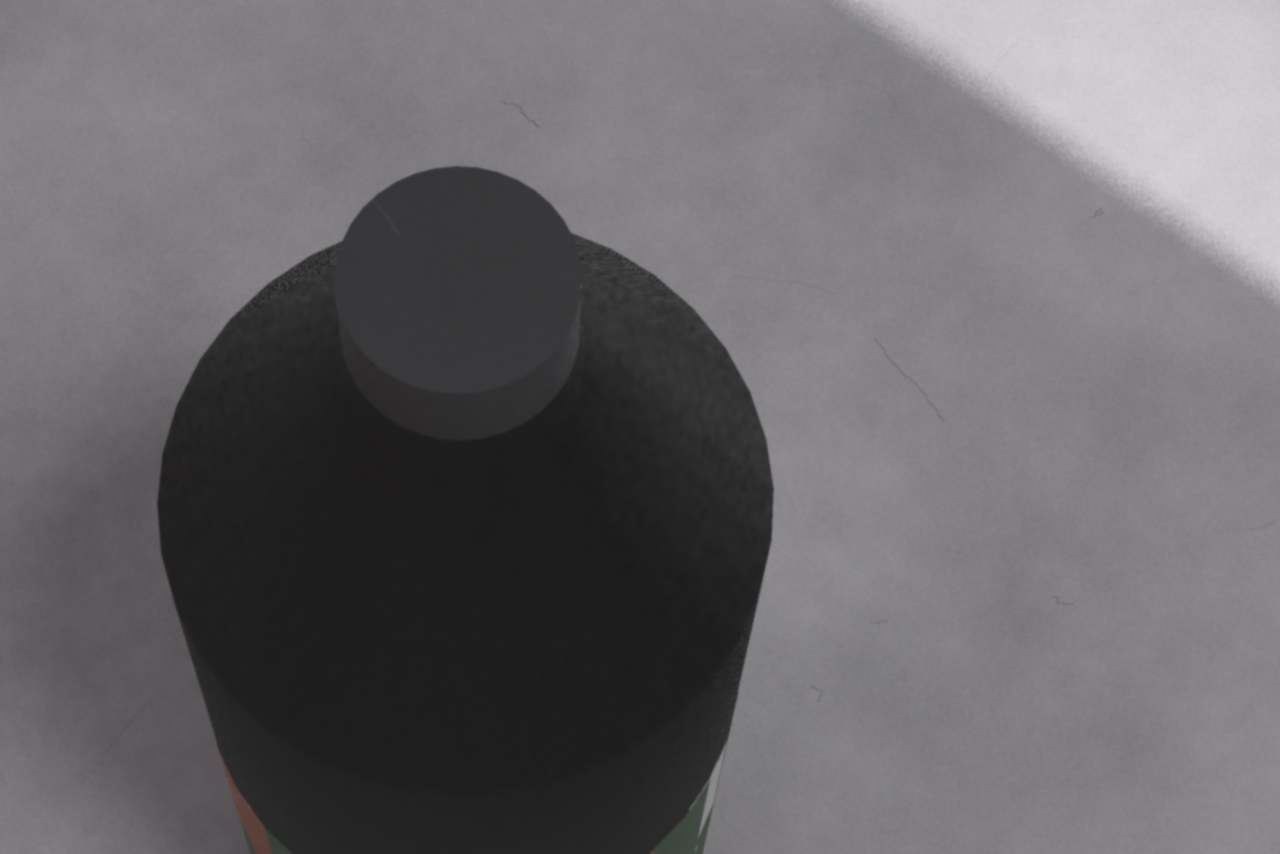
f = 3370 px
1. Let me know the depth of the bottle at <467, 539>.
[a] 9.9 cm
[b] 20.7 cm
[c] 43.4 cm
c
2. checking depth order, pixel <966, 477> or pixel <737, 515> nearer the camera?
[a] pixel <966, 477>
[b] pixel <737, 515>
b
3. Distance of pixel <966, 477> relative to the bottle at <467, 539>?
[a] 106.5 cm
[b] 31.4 cm
[c] 17.0 cm
[d] 57.8 cm
b
4. Pixel <375, 409> is how far from the camera?
[a] 115.8 cm
[b] 69.7 cm
[c] 41.9 cm
c
5. What depth does the camera see pixel <695, 811> at?
[a] 55.5 cm
[b] 37.5 cm
a
6. Pixel <383, 241> — depth?
[a] 21.2 cm
[b] 41.0 cm
b
7. What is the distance between the camera and pixel <742, 404>?
[a] 48.3 cm
[b] 91.2 cm
a
8. Report the depth value at pixel <386, 834>.
[a] 49.3 cm
[b] 34.7 cm
a
